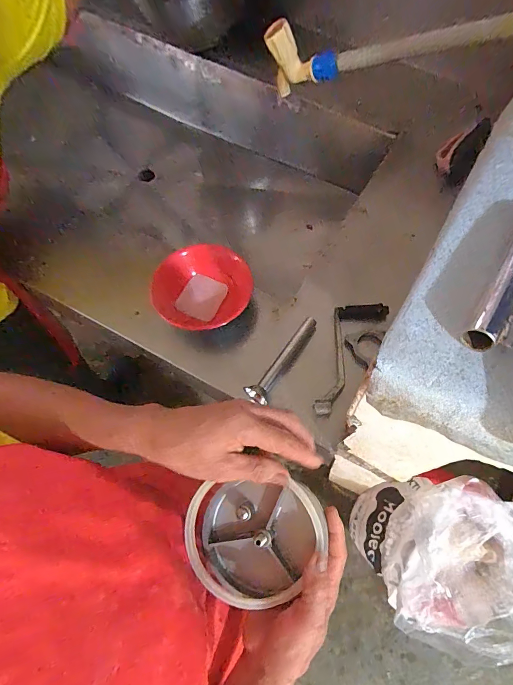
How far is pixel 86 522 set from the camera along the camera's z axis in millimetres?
265

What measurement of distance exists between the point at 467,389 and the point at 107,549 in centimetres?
28.4

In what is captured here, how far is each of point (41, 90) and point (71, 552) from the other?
1.236 m

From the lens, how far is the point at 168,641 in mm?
232

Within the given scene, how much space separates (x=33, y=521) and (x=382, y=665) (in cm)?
134.9

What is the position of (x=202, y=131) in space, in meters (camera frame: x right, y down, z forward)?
(-0.123, -0.546, 1.115)

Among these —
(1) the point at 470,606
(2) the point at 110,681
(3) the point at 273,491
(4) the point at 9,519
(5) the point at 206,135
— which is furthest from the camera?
(5) the point at 206,135

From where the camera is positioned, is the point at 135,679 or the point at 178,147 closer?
the point at 135,679

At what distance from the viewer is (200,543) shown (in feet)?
1.196

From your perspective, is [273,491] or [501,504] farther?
[501,504]

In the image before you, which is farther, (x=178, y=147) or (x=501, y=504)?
(x=178, y=147)

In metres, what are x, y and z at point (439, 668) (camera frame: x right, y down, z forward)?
(0.599, 1.070, 0.947)

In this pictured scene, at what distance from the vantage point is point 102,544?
258mm

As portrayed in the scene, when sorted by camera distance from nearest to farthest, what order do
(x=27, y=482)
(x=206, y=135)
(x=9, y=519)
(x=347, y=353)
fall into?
1. (x=9, y=519)
2. (x=27, y=482)
3. (x=347, y=353)
4. (x=206, y=135)

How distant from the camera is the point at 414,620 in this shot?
29.34 inches

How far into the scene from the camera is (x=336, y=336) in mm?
635

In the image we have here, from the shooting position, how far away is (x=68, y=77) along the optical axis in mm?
1107

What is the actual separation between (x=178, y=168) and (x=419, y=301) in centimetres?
111.3

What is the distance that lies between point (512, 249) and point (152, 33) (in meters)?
1.051

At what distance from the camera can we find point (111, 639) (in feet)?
0.682

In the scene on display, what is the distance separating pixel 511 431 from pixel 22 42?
75.1 centimetres

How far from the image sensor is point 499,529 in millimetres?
679

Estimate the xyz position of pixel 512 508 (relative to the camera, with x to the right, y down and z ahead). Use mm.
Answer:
(572, 373, 677)
